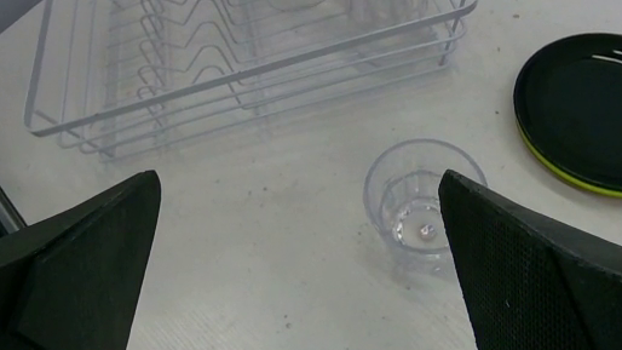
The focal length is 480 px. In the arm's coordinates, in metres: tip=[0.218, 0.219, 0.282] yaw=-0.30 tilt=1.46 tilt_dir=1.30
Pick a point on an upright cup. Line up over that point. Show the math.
Upright cup: pixel (424, 206)
Where the gripper would land: (378, 323)
Offset right in the image ≈ 0.046 m
Offset up in the image ≈ 0.091 m
Image right, in the arm's axes = (cos(yaw), sin(yaw)) = (cos(-0.30), sin(-0.30)) = (0.955, -0.296)
Image up, in the arm's axes = (-sin(yaw), cos(yaw)) = (0.296, 0.955)
Move = offset right × image right + offset up × image up = 0.046 × (0.955, -0.296) + 0.091 × (0.296, 0.955) = (0.071, 0.073) m
Target = tip + move = (0.218, 0.219) + (0.071, 0.073) = (0.289, 0.292) m
Distance to move = √(0.071² + 0.073²) = 0.102 m
Already lined up (within 0.02 m)? 0.102 ≥ 0.02, so no
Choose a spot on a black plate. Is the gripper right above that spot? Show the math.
Black plate: pixel (605, 107)
Where the gripper would land: (378, 323)
Offset right in the image ≈ 0.205 m
Offset up in the image ≈ 0.156 m
Image right, in the arm's axes = (cos(yaw), sin(yaw)) = (cos(-0.30), sin(-0.30)) = (0.955, -0.296)
Image up, in the arm's axes = (-sin(yaw), cos(yaw)) = (0.296, 0.955)
Move = offset right × image right + offset up × image up = 0.205 × (0.955, -0.296) + 0.156 × (0.296, 0.955) = (0.242, 0.088) m
Target = tip + move = (0.218, 0.219) + (0.242, 0.088) = (0.460, 0.307) m
Distance to move = √(0.242² + 0.088²) = 0.258 m
Lined up (within 0.02 m)? 0.258 ≥ 0.02, so no
